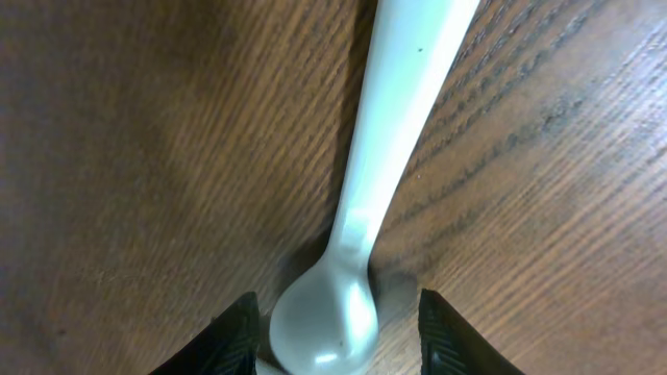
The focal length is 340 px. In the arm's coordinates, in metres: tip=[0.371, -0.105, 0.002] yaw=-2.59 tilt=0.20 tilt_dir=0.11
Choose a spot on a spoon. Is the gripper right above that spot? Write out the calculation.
Spoon: at (323, 331)
Going straight down, the gripper lands at: (333, 298)
Error right in the image: about -0.004 m
Error up in the image: about -0.012 m
Image right, in the arm's axes = (cos(yaw), sin(yaw)) = (cos(-2.59), sin(-2.59)) = (-0.852, -0.524)
Image up, in the arm's axes = (-sin(yaw), cos(yaw)) = (0.524, -0.852)
Move = error right * image right + error up * image up = -0.004 * (-0.852, -0.524) + (-0.012) * (0.524, -0.852) = (-0.003, 0.012) m
Target = tip + move = (0.371, -0.105) + (-0.003, 0.012) = (0.368, -0.093) m
Distance to move = sqrt((-0.003)^2 + 0.012^2) = 0.012 m
Lined up (within 0.02 m)? 0.012 < 0.02, so yes
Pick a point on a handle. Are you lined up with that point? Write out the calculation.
Handle: at (420, 27)
Going straight down, the gripper lands at: (333, 298)
Error right in the image: about 0.018 m
Error up in the image: about 0.073 m
Image right, in the arm's axes = (cos(yaw), sin(yaw)) = (cos(-2.59), sin(-2.59)) = (-0.852, -0.524)
Image up, in the arm's axes = (-sin(yaw), cos(yaw)) = (0.524, -0.852)
Move = error right * image right + error up * image up = 0.018 * (-0.852, -0.524) + 0.073 * (0.524, -0.852) = (0.023, -0.072) m
Target = tip + move = (0.371, -0.105) + (0.023, -0.072) = (0.394, -0.177) m
Distance to move = sqrt(0.023^2 + (-0.072)^2) = 0.076 m
Lined up (within 0.02 m)? 0.076 >= 0.02, so no
